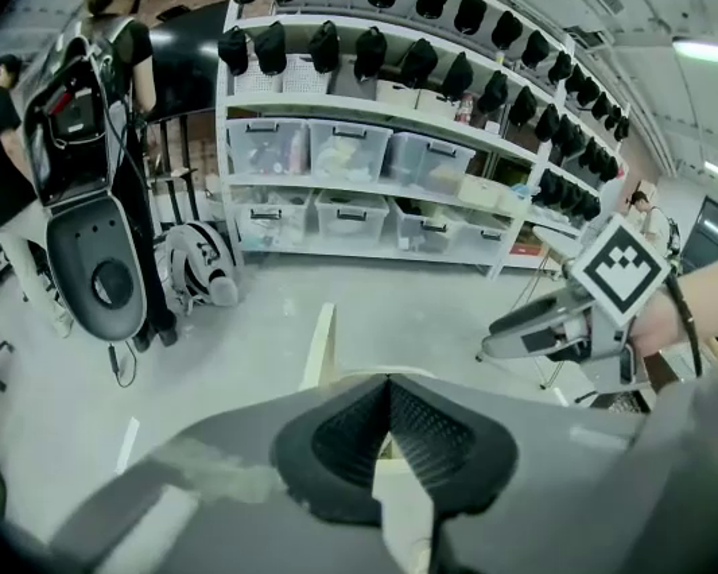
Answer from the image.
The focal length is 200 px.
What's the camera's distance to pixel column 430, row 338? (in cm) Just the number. 99.9
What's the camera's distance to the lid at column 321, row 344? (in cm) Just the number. 22.7
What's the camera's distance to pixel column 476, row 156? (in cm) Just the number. 139.9
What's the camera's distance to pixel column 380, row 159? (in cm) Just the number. 95.8
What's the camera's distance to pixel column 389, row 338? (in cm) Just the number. 98.5
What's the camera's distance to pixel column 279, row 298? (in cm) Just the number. 111.7
